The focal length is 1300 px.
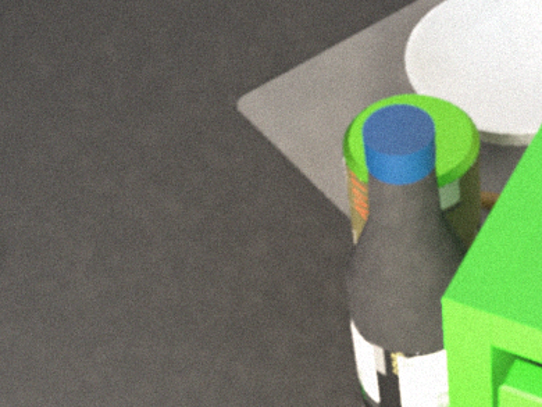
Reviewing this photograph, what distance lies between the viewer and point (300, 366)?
2.423 feet

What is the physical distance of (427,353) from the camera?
594 mm

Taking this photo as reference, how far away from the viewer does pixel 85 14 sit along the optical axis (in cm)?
97.7

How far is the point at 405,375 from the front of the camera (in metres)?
0.608

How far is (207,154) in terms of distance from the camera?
86.2 cm

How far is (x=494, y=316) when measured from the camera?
15.24 inches

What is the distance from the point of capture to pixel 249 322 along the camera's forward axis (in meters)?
0.764

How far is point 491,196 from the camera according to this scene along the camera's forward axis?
0.788 m

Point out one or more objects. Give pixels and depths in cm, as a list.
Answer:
- bottle (403, 296): 57.1 cm
- bowl (502, 54): 87.9 cm
